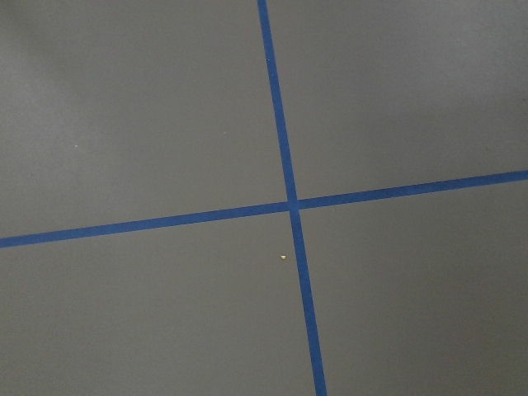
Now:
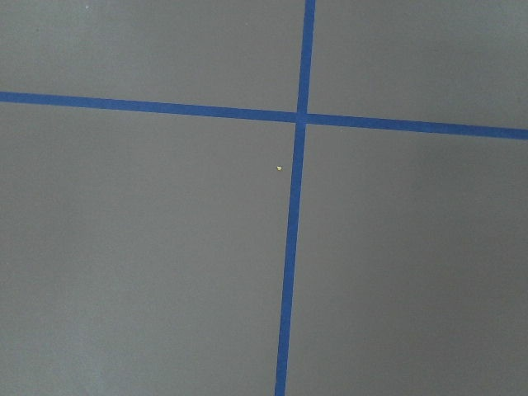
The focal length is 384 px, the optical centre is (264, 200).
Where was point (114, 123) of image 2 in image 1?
[115, 246]
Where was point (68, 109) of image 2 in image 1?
[70, 242]
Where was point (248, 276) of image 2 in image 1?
[276, 375]
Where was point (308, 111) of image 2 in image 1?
[298, 198]
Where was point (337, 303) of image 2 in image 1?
[372, 384]
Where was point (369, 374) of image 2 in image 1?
out of view
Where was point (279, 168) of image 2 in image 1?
[283, 257]
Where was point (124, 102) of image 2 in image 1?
[123, 225]
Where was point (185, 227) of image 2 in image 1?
[201, 336]
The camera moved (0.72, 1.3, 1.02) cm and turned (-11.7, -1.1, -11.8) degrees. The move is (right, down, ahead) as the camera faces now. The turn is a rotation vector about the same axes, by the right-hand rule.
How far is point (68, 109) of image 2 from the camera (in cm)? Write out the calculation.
Same point in image 1: (70, 242)
Lens distortion: small
With the camera's turn undone = (70, 242) rotated by (11.7, 1.1, 11.8) degrees = (81, 124)
Parallax in y = 124 - 109 = 15 px
Pixels from centre = 124 - 200 = -76 px
Depth = (focal length · move down - pixels from centre · move ahead) / parallax = (384 · 1.3 - (-76) · 1.02) / 15 = (499.2 - (-77.52)) / 15 = 576.72 / 15 = 38.4 cm
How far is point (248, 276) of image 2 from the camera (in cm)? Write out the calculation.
Same point in image 1: (276, 375)
Lens distortion: small
With the camera's turn undone = (276, 375) rotated by (11.7, 1.1, 11.8) degrees = (256, 287)
Parallax in y = 287 - 276 = 11 px
Pixels from centre = 287 - 200 = 87 px
Depth = (focal length · move down - pixels from centre · move ahead) / parallax = (384 · 1.3 - 87 · 1.02) / 11 = (499.2 - 88.74) / 11 = 410.46 / 11 = 37.3 cm
